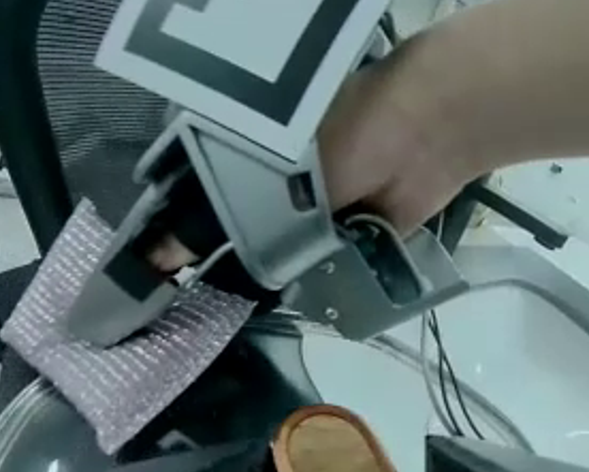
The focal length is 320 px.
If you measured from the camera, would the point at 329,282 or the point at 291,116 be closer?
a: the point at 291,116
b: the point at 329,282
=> a
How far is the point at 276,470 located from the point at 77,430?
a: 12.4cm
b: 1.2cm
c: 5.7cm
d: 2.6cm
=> a
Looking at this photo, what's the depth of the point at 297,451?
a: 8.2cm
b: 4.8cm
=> a
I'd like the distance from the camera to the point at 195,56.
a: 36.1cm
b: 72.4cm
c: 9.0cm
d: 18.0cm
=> c
